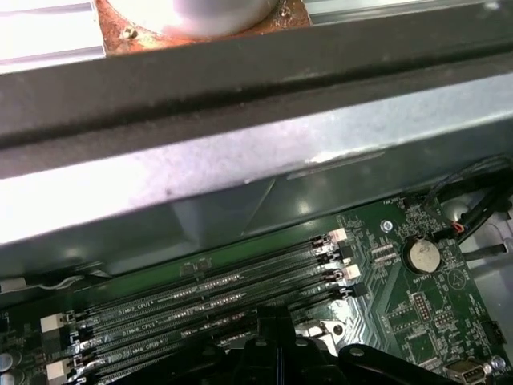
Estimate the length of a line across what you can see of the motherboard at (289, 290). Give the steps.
Actual size ≈ 24.1 cm
Opposite edges: (61, 290), (478, 290)
Size in pixels = 478 - 61 = 417 px
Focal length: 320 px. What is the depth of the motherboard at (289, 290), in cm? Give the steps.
Distance from the camera = focal length * actual size / size in pixels = 320 * 24.1 / 417 = 18.5 cm
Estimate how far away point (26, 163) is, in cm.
3.3
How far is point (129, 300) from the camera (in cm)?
16.6
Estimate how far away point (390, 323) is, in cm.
18.3
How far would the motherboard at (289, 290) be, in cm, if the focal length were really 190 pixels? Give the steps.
Distance from the camera = focal length * actual size / size in pixels = 190 * 24.1 / 417 = 11.0 cm
